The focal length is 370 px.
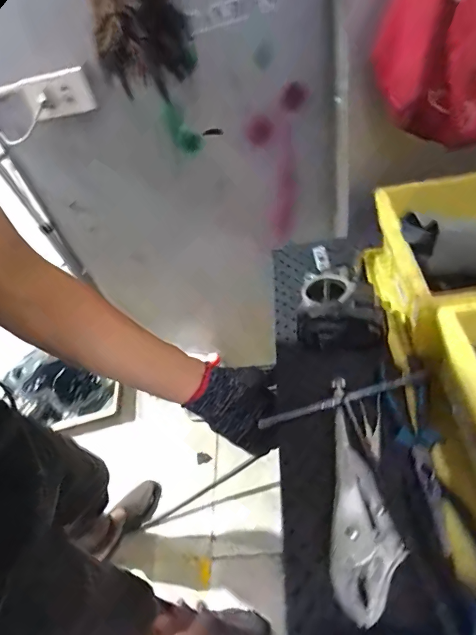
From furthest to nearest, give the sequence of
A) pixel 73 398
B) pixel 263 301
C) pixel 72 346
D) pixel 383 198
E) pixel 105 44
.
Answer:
pixel 73 398 > pixel 263 301 > pixel 105 44 > pixel 383 198 > pixel 72 346

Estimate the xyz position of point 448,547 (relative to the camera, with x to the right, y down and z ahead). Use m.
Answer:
(0.177, 0.193, 0.314)

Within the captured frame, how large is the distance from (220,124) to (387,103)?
14.77 inches

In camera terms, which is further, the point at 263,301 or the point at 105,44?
the point at 263,301

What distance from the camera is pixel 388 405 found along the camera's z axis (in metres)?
0.39

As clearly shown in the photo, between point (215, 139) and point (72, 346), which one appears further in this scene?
point (215, 139)

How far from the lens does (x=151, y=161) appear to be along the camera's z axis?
0.87 metres

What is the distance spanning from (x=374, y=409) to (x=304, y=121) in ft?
1.69

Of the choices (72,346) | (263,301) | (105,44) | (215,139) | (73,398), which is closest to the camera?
(72,346)

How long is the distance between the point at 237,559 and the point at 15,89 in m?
1.18

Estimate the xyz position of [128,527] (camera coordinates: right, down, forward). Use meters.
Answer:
(-0.328, 0.626, 1.116)

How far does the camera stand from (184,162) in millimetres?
846

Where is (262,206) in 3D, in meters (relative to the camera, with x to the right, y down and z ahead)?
(0.054, -0.242, 0.814)

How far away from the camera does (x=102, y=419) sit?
1.35 m

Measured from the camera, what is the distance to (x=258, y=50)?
656 millimetres

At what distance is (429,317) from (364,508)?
0.19 m

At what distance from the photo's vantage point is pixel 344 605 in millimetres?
297

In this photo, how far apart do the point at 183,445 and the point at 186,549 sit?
0.31 m

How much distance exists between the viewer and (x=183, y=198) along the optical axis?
0.92 metres

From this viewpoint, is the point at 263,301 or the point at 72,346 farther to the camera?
the point at 263,301

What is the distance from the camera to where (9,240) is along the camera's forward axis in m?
0.35

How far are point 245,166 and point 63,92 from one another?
0.35 meters

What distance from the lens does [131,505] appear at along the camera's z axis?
1133mm
